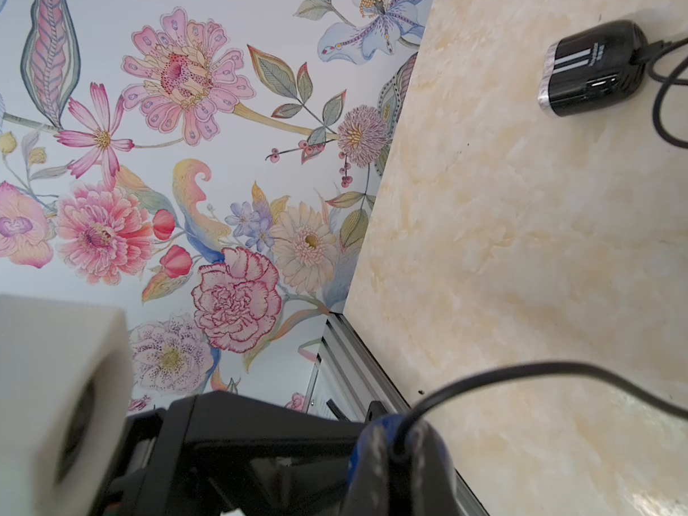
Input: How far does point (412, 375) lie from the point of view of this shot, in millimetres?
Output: 413mm
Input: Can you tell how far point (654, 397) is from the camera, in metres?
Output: 0.196m
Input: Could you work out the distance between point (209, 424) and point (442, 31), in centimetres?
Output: 51.6cm
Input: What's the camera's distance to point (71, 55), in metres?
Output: 0.480m
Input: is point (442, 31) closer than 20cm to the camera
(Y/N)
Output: N
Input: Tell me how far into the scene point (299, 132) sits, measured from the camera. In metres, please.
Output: 0.581m
